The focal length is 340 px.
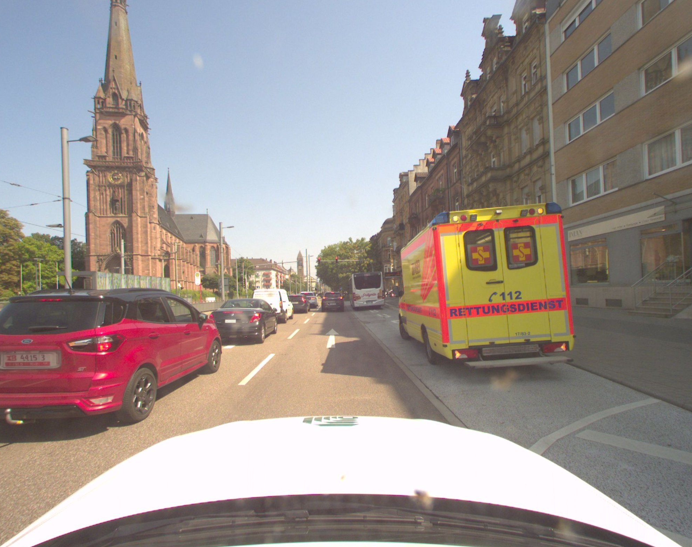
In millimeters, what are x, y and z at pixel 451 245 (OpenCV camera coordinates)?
(2809, -722, 9371)

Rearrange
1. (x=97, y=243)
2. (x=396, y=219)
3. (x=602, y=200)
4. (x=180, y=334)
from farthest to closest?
1. (x=97, y=243)
2. (x=396, y=219)
3. (x=602, y=200)
4. (x=180, y=334)

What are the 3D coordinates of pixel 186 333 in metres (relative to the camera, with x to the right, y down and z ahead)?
(-2.57, 0.95, 5.26)

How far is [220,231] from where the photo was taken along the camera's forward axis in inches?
1336

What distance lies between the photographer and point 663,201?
14.3 meters

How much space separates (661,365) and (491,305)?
2.89 meters

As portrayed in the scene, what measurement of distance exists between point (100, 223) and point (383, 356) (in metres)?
88.6

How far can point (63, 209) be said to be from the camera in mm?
13829

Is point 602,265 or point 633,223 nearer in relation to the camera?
point 633,223

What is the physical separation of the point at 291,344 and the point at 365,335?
2.98m

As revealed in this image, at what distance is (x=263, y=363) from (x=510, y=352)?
4823 millimetres

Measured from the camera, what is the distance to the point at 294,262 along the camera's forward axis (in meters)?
43.9

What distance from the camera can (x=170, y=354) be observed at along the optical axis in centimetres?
466

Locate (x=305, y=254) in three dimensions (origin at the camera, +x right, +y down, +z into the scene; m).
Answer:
(-8.03, -3.63, 65.89)

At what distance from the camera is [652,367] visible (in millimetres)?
5628

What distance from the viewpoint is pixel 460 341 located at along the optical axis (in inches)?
222

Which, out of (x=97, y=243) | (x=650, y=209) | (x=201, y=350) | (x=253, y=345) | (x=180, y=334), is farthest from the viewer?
(x=97, y=243)

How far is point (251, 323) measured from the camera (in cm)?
1005

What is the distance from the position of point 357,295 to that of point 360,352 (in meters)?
18.7

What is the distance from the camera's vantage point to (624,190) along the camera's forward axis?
1607 cm

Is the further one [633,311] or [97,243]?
[97,243]

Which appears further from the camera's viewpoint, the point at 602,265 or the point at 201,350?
the point at 602,265

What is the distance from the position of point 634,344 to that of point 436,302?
17.7ft
